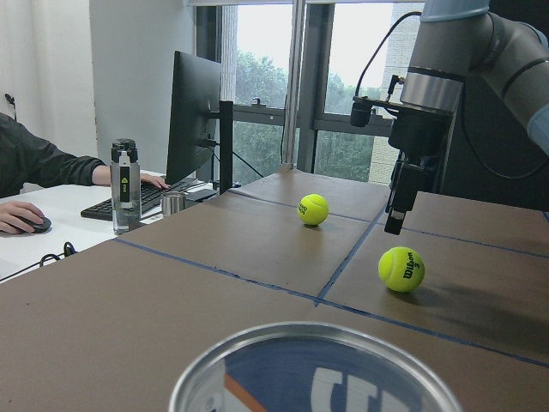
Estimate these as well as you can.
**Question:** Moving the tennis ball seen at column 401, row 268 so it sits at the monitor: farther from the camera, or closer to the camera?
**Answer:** farther

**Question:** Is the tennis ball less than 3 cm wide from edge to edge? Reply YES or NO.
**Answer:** NO

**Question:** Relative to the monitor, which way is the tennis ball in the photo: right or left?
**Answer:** right

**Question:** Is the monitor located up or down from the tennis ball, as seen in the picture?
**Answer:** up

